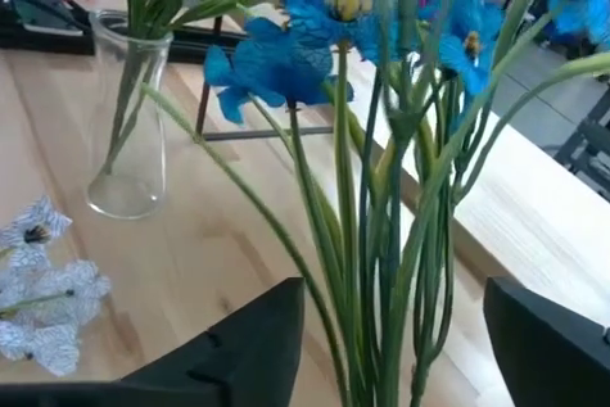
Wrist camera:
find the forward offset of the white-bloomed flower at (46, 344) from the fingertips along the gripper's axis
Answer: 0.082 metres.
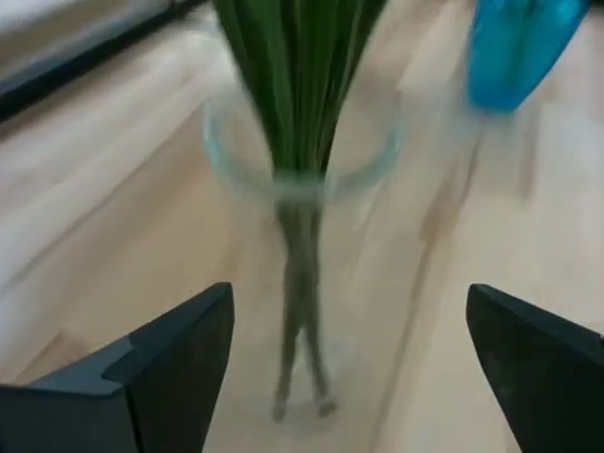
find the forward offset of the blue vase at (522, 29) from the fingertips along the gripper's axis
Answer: 0.279 metres.
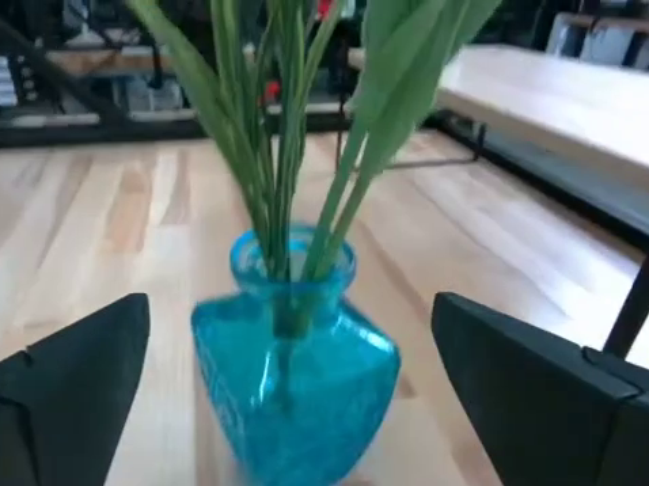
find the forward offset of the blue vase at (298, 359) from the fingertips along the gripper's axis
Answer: 0.040 metres.
